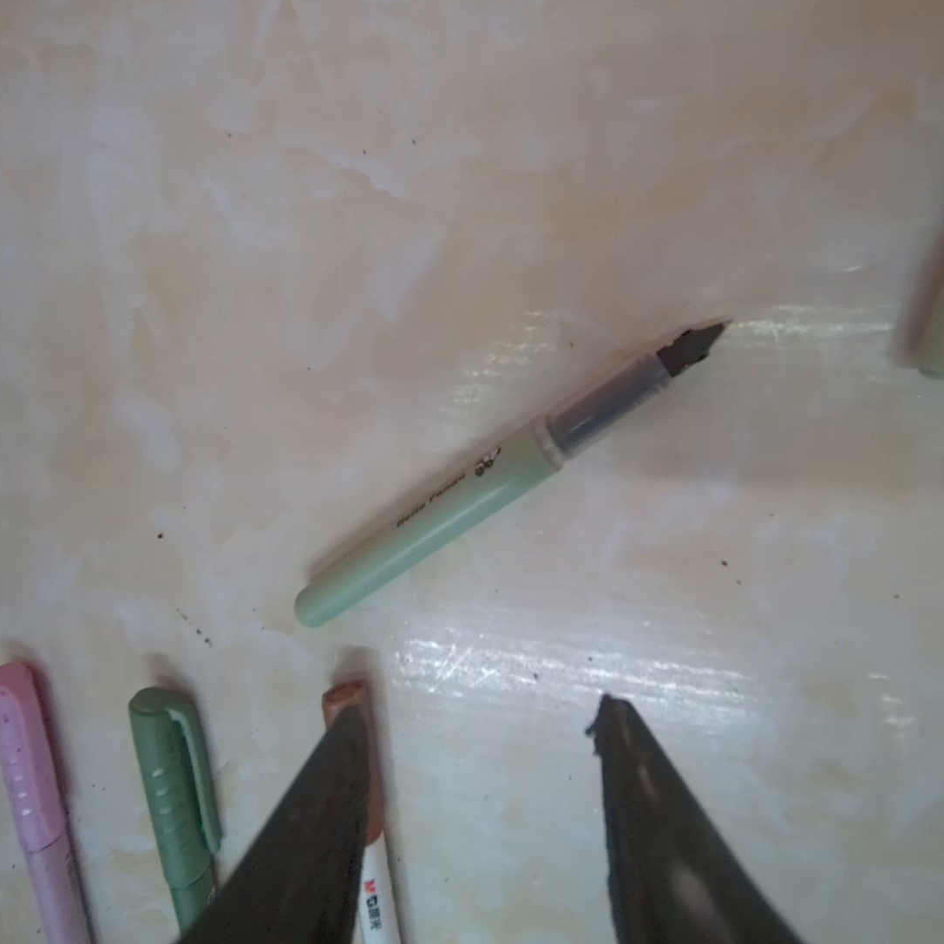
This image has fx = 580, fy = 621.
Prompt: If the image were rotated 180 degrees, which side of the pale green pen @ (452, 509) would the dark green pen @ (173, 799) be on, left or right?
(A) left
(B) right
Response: B

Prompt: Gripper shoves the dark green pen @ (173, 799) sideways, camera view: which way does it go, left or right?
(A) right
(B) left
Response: B

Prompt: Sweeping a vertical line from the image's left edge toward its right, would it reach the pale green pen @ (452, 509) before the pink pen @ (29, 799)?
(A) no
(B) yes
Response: A

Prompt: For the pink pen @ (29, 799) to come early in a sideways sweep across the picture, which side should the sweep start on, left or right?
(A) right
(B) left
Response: B

